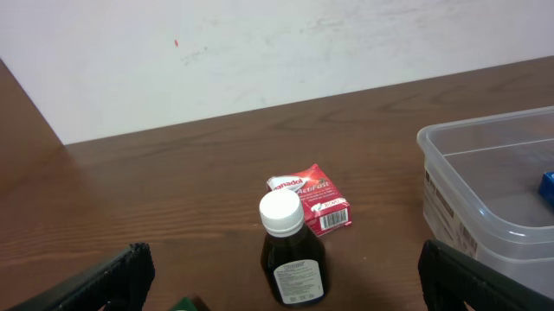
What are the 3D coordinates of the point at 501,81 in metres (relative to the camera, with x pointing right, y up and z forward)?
(0.414, 0.139, 0.517)

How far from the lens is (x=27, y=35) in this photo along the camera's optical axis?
1.764ft

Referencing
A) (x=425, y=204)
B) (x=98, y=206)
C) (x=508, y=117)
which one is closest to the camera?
(x=508, y=117)

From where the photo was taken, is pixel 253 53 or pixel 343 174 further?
pixel 253 53

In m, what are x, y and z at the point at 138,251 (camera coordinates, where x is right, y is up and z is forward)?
(-0.044, -0.030, 0.087)

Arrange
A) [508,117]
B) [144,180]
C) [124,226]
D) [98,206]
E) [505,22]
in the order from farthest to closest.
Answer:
[505,22], [144,180], [98,206], [124,226], [508,117]

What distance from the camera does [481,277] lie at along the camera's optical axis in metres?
0.067

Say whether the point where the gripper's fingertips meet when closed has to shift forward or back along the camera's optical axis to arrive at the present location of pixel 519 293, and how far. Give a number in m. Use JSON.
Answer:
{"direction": "back", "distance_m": 0.036}

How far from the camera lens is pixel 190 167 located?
18.79 inches

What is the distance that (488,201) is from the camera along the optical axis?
0.968 ft

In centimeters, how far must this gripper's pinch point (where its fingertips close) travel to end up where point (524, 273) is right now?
18.3

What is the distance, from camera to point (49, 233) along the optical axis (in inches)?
15.69

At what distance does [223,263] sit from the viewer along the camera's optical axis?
29.8 cm

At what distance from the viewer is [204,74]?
577 mm

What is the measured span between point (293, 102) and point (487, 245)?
48.0cm

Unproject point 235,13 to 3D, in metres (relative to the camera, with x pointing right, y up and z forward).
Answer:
(-0.079, 0.262, 0.513)

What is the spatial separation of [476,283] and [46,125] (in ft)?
2.721

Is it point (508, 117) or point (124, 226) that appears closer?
point (508, 117)

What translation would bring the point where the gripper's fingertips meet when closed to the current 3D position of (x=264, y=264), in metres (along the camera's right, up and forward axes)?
(-0.010, -0.052, 0.126)

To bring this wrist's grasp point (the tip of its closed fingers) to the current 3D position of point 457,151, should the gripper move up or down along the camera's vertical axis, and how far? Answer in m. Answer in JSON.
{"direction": "up", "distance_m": 0.038}

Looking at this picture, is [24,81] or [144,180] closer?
[144,180]

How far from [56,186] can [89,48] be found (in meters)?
0.273

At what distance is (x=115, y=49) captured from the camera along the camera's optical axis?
0.550m

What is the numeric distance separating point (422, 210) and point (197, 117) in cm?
49.2

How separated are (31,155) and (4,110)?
0.103 metres

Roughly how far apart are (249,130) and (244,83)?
10.9cm

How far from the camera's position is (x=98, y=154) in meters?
0.597
